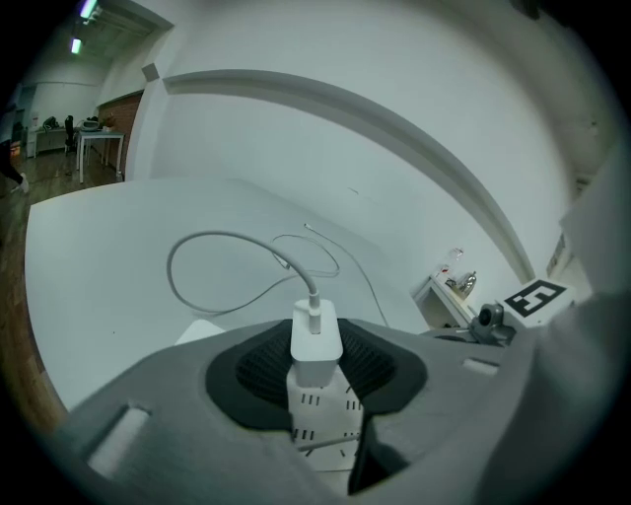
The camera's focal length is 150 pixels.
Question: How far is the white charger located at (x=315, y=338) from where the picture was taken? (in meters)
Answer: 0.069 m

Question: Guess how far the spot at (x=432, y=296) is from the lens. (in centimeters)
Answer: 100.0 cm

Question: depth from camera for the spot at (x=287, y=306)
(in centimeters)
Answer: 21.6 cm

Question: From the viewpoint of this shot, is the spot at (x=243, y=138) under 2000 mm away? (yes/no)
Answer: yes

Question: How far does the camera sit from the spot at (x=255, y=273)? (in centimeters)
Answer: 24.4 cm

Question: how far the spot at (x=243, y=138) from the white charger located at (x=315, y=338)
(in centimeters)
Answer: 133.4 cm

